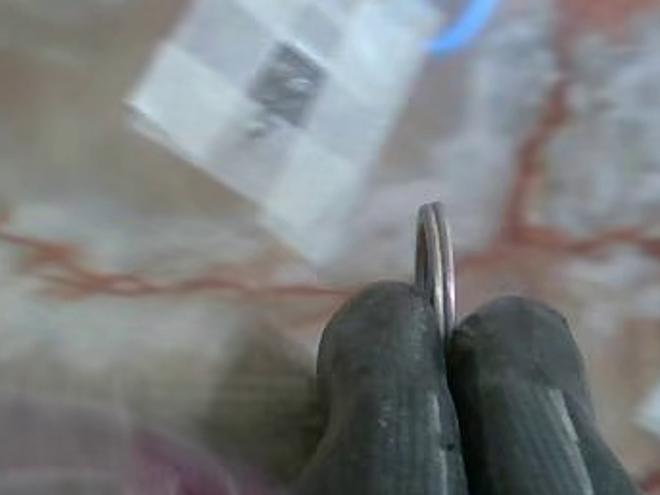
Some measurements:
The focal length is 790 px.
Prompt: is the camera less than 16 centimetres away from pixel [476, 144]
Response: No.

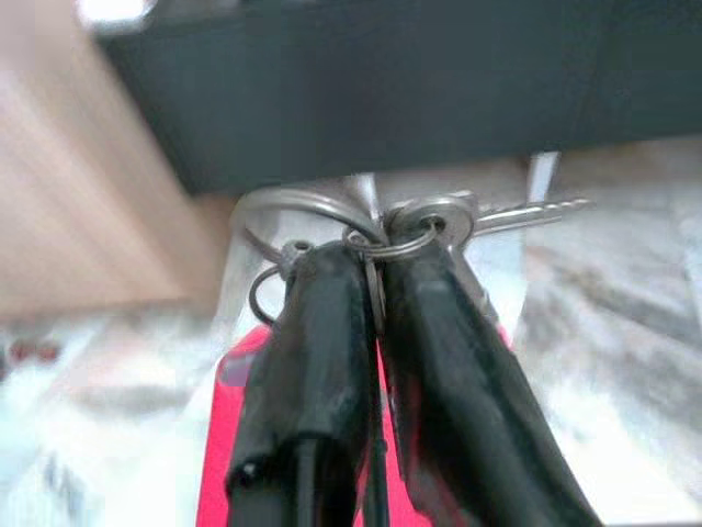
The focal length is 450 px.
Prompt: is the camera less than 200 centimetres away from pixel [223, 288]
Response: Yes.

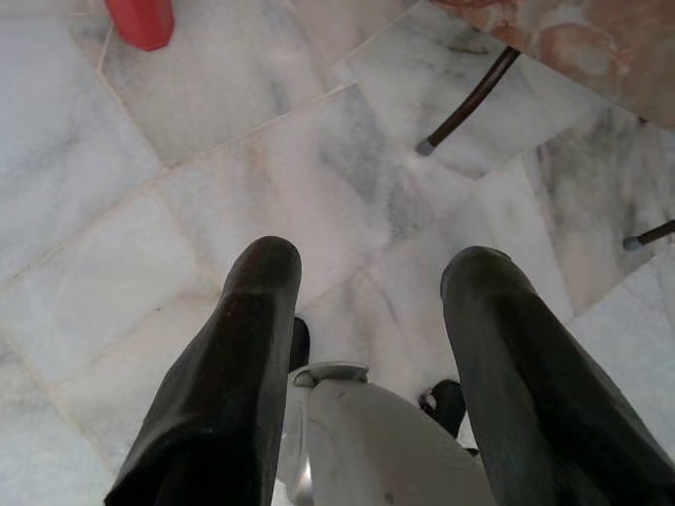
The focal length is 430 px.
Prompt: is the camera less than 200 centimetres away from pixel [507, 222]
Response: Yes.

